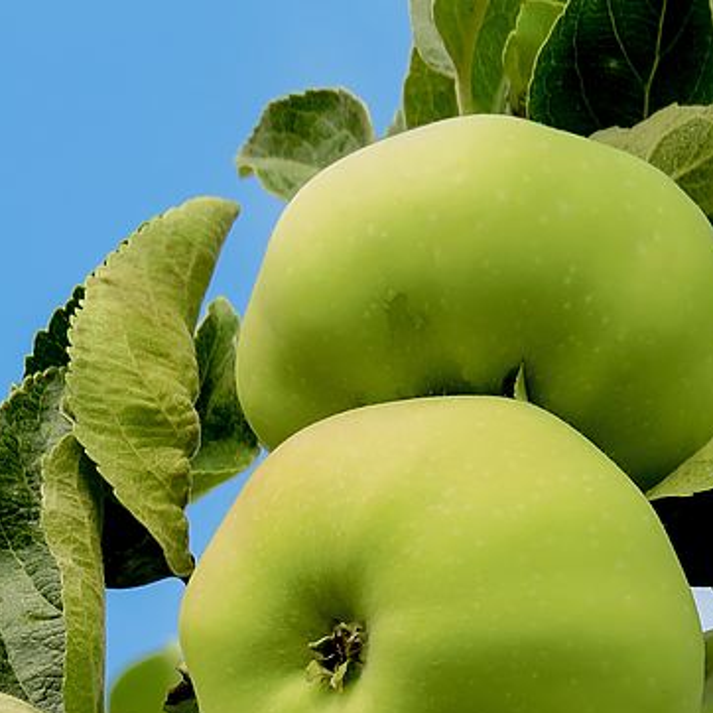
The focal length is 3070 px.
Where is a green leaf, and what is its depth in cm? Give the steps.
Pixel: (148, 367)
Endpoints: (164, 213), (172, 572)
Apparent size = √((172 - 164)² + (572 - 213)²) = 359 px
Real size ≈ 5.4 cm
Depth = focal length × real size / apparent size = 3070 × 5.4 / 359 = 46.2 cm
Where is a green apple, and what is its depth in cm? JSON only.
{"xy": [444, 664], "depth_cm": 41.5}
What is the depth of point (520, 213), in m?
0.461
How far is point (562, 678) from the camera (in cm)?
41.6
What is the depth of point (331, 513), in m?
0.427
